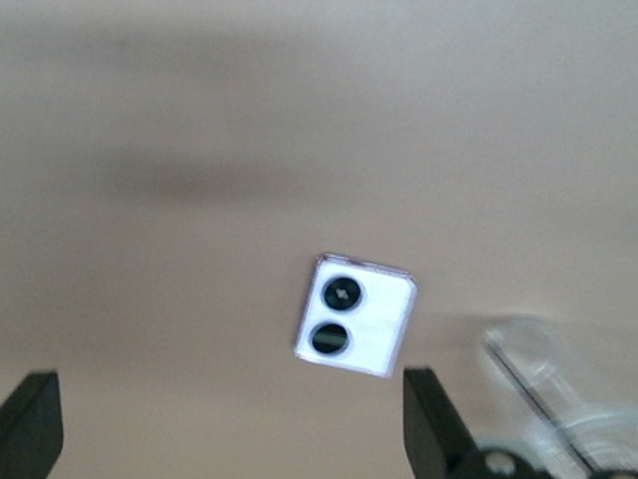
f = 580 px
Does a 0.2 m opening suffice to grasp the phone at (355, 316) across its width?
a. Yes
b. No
a.
